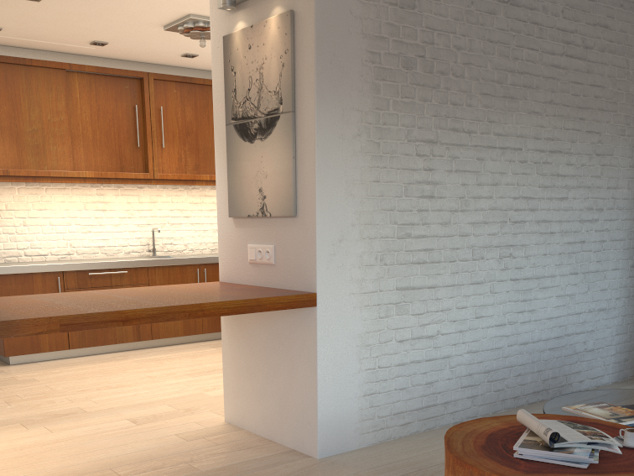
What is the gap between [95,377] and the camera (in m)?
6.09

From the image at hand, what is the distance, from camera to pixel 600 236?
5.49m

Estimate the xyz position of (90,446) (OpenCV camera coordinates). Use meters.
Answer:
(-1.34, 1.21, 4.15)

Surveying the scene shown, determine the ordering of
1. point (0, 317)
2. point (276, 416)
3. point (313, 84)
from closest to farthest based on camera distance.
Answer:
point (0, 317)
point (313, 84)
point (276, 416)

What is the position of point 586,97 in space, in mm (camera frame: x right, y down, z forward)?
(1820, -918, 5280)

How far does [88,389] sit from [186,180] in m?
2.90

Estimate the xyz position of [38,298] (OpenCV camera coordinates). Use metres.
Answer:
(-1.43, 0.30, 3.73)

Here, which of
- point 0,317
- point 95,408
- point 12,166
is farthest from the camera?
point 12,166

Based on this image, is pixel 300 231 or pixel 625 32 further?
pixel 625 32

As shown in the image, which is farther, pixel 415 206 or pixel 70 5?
pixel 70 5

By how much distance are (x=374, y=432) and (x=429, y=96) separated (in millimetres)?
1920

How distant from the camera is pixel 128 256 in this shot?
7961 mm

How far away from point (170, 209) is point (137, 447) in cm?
447

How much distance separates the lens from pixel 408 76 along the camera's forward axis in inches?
167

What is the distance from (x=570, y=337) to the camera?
17.5 ft

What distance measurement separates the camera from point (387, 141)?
163 inches

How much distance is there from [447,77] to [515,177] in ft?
2.77

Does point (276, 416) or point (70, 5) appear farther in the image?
point (70, 5)

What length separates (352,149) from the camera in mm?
4002

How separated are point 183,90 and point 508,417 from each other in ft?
18.8

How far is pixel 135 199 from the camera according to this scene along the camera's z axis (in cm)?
802

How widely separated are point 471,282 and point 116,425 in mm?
2455

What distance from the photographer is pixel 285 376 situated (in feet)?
13.5
